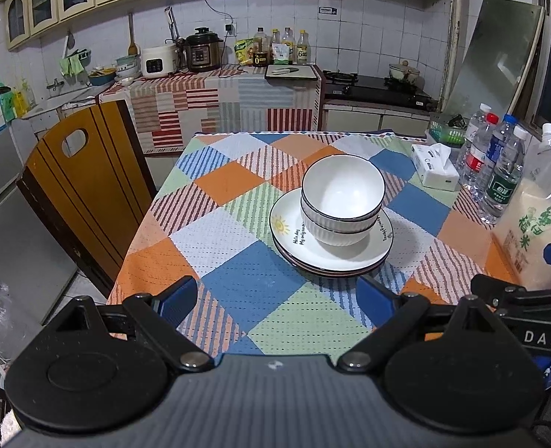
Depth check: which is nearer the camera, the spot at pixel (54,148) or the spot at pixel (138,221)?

The spot at pixel (54,148)

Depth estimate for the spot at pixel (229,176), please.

24.7 inches

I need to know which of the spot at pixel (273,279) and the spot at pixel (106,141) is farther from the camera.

The spot at pixel (106,141)

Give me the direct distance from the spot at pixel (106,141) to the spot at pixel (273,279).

22.6 inches

